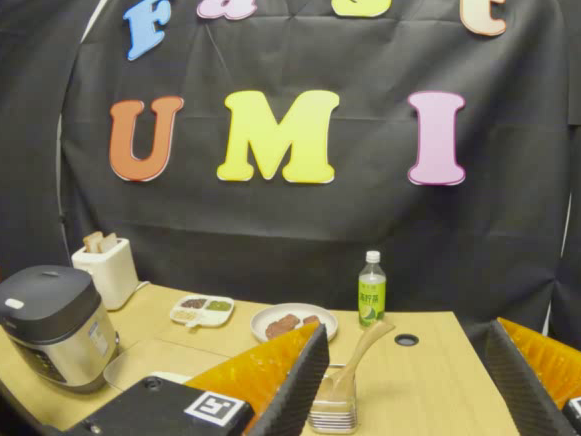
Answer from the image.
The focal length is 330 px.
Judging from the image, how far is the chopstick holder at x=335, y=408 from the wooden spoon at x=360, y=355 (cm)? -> 9.4
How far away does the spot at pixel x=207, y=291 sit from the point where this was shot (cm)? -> 96.5
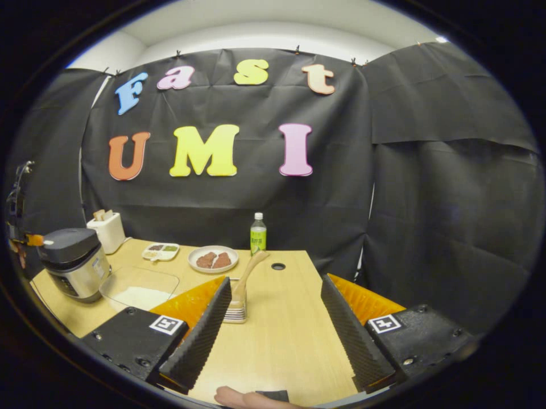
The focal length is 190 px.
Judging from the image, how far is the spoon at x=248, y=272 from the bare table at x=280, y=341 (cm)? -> 19.7
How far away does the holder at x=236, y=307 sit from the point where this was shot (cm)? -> 32.8
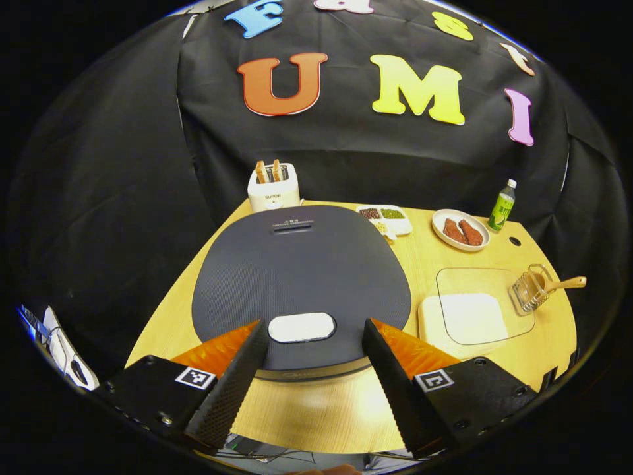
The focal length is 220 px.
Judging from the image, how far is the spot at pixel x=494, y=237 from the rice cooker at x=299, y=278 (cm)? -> 65.9
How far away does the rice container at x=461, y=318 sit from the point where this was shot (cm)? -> 25.5
